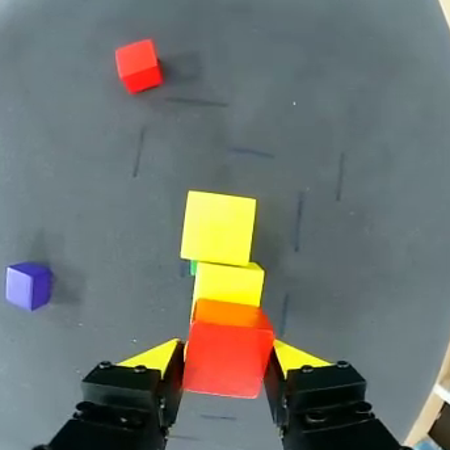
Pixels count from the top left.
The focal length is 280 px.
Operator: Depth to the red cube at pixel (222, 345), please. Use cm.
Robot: 8.8 cm
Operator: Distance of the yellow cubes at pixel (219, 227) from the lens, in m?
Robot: 0.119 m
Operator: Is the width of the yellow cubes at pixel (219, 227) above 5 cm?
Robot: no
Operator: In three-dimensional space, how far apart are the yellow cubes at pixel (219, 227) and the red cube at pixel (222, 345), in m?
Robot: 0.052 m
